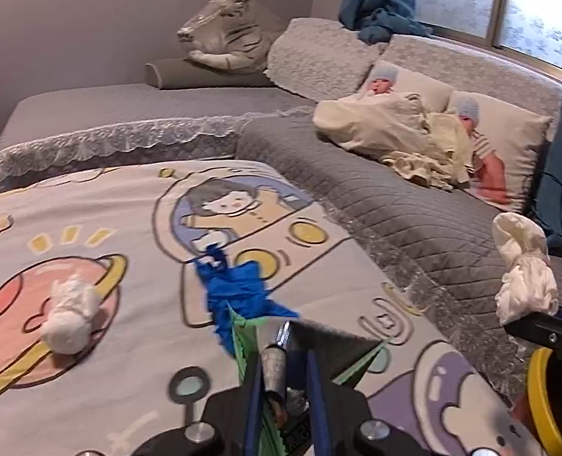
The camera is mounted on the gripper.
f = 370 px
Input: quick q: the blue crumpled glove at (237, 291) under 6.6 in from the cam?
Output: No
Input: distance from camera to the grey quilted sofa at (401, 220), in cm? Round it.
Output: 84 cm
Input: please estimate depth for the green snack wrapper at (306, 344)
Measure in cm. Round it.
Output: 12 cm
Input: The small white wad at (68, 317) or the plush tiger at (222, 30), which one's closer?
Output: The small white wad
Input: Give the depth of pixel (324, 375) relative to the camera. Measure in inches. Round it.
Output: 4 in
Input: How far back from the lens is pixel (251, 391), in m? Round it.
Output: 0.09 m
